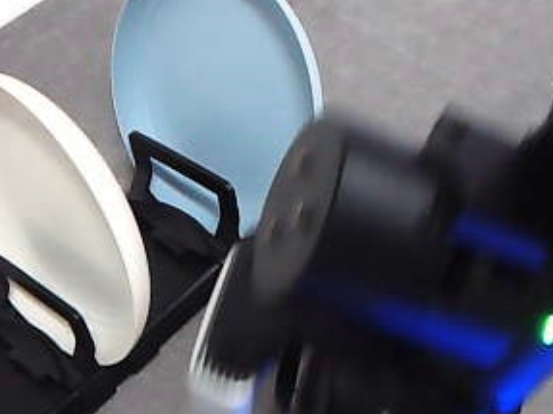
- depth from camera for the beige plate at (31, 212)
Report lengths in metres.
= 0.59
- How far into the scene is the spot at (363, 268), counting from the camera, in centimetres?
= 25
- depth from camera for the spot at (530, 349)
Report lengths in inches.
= 11
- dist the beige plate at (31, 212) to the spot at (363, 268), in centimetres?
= 39
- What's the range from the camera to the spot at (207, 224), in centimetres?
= 65
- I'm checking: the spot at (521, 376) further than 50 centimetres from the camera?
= nope
